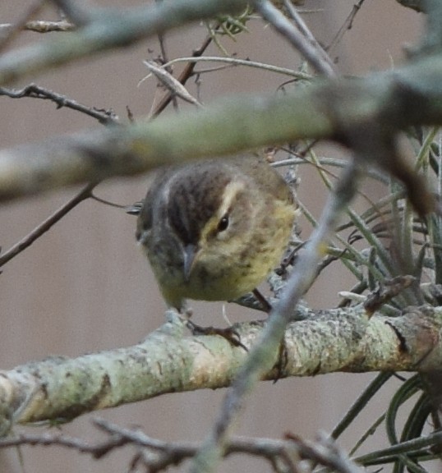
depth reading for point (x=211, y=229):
0.434 m.
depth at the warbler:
0.436 m.
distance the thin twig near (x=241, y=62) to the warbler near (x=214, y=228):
0.057 m.
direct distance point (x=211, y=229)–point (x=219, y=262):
0.011 m.
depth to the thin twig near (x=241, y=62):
0.408 m.
